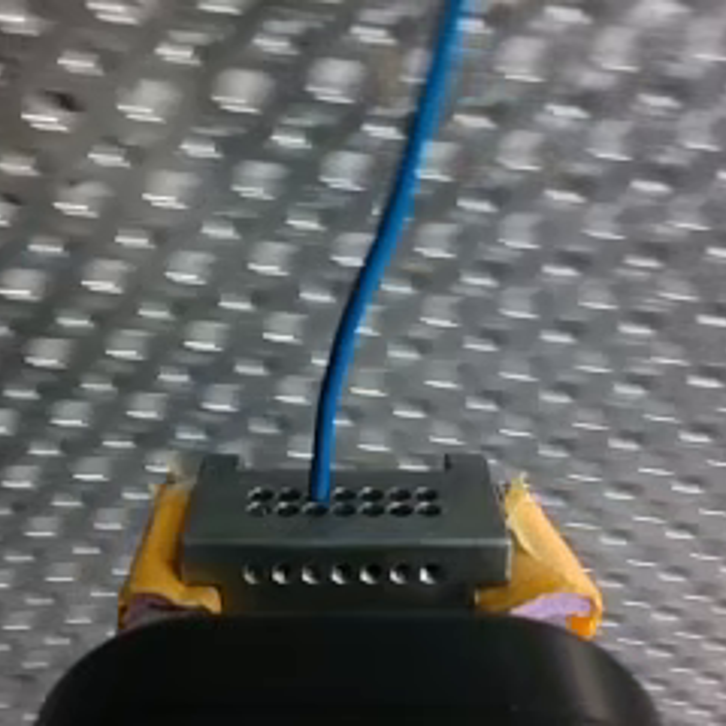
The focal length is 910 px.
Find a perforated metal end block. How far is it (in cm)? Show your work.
Position in the image: (397, 549)
Opposite edges: (182, 535), (506, 531)
Size in the image = √((506 - 182)² + (535 - 531)²) = 324 px
True size ≈ 4.0 cm
Depth = focal length × true size / size in the image = 910 × 4.0 / 324 = 11.2 cm
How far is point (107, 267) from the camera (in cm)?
21.7
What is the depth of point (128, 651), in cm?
8.1
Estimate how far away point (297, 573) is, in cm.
11.2
